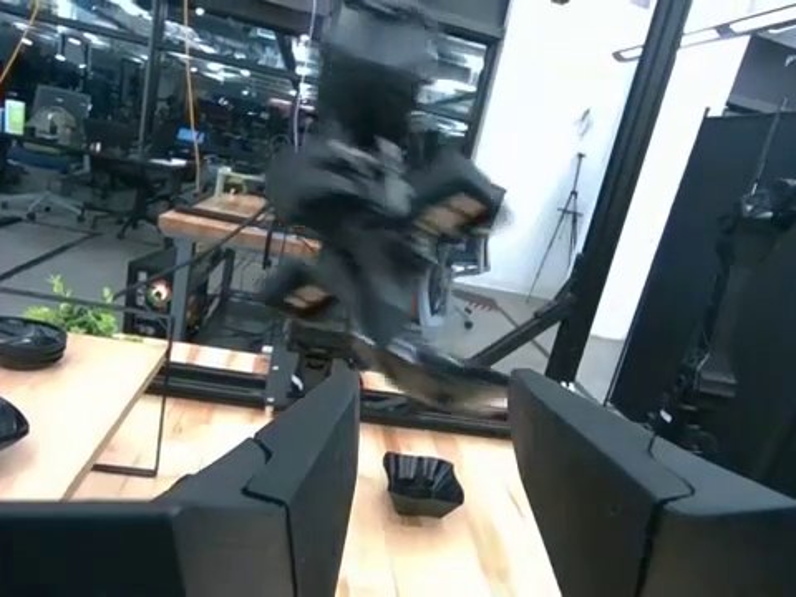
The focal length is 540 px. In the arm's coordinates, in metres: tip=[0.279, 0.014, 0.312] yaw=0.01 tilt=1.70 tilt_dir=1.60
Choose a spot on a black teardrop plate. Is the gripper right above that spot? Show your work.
Black teardrop plate: at (22, 342)
Where the gripper would land: below the image
Gap right in the image ≈ -0.286 m
Gap up in the image ≈ 0.305 m
Image right, in the arm's axes = (cos(yaw), sin(yaw)) = (cos(0.01), sin(0.01)) = (1.000, 0.010)
Image up, in the arm's axes = (-sin(yaw), cos(yaw)) = (-0.010, 1.000)
Move = gap right × image right + gap up × image up = -0.286 × (1.000, 0.010) + 0.305 × (-0.010, 1.000) = (-0.289, 0.302) m
Goal = tip + move = (0.279, 0.014) + (-0.289, 0.302) = (-0.010, 0.316) m
Distance to move = √((-0.289)² + 0.302²) = 0.418 m
Lined up (within 0.02 m)? 0.418 ≥ 0.02, so no
